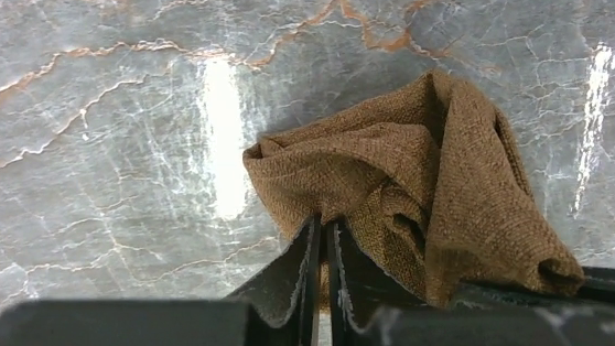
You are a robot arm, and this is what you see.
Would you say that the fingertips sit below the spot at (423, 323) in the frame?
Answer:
No.
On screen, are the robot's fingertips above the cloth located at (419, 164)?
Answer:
No.
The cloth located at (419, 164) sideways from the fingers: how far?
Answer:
Looks like 2.8cm to the right.
